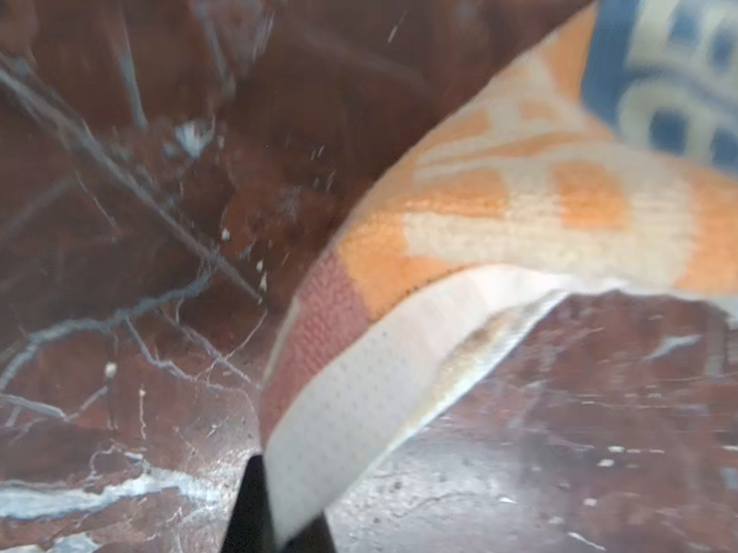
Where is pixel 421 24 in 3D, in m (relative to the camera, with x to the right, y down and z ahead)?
(0.017, -0.084, 0.159)

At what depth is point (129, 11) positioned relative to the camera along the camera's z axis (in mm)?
132

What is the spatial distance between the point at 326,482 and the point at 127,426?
0.339ft

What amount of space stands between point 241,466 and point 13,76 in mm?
147

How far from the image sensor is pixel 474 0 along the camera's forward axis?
0.533ft

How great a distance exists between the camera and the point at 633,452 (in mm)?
196

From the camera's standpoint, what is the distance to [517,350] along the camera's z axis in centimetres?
18.0

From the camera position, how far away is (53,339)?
0.451 feet

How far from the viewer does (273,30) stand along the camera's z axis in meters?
0.145

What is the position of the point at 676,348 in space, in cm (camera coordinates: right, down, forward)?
(11.0, 2.3, 19.6)

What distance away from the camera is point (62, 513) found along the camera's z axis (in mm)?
145

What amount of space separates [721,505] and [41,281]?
0.853ft

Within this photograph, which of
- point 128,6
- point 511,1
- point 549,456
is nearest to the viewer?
point 128,6

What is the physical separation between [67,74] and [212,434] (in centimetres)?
12.6

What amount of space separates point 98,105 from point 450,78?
123 millimetres

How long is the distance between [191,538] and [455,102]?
0.171m

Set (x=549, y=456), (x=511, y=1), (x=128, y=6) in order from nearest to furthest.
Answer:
(x=128, y=6)
(x=511, y=1)
(x=549, y=456)

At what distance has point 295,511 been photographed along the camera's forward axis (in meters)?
0.078

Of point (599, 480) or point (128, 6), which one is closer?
point (128, 6)

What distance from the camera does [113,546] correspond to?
0.493 feet

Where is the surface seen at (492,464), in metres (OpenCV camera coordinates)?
(0.042, 0.062, 0.182)

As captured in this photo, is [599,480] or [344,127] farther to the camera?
[599,480]

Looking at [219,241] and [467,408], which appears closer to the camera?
[219,241]
